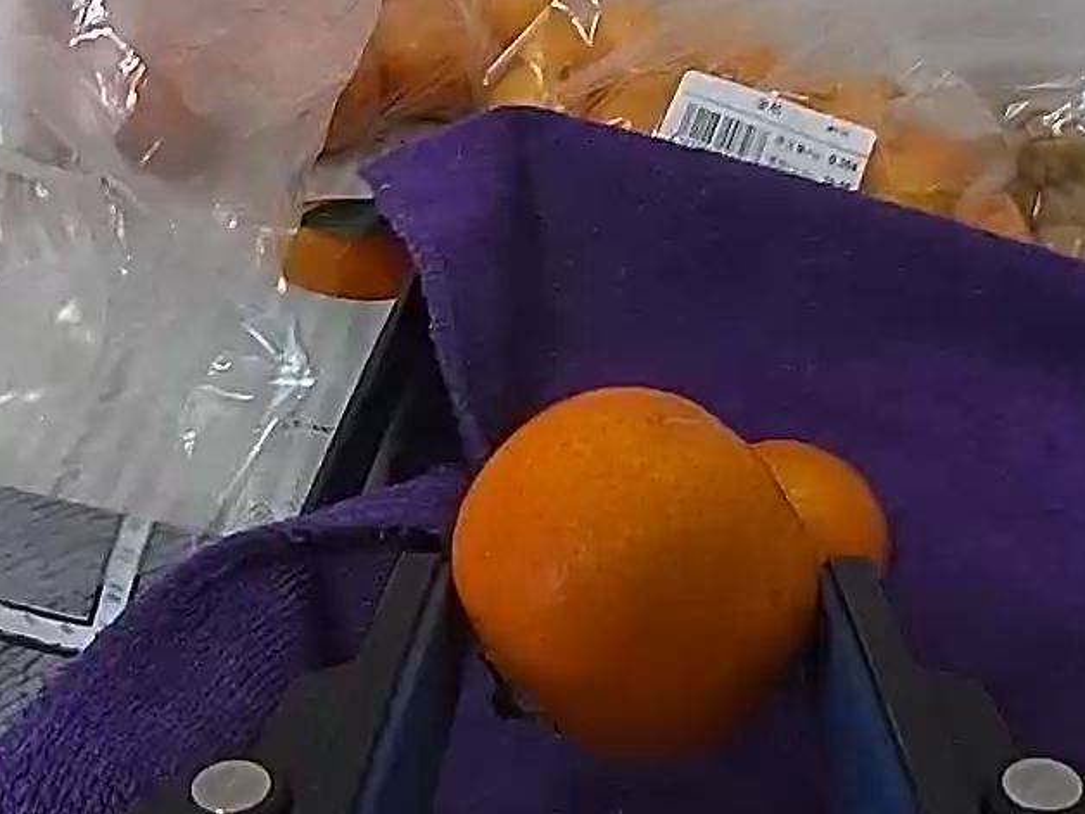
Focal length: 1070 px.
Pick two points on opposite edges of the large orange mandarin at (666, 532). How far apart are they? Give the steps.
Actual size ~ 3.5 cm
Edges: (517, 694), (747, 446)
Size in the image = sqrt((747 - 517)**2 + (694 - 446)**2) = 338 px
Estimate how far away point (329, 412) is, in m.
0.173
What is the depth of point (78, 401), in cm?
18.5
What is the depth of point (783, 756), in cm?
17.1
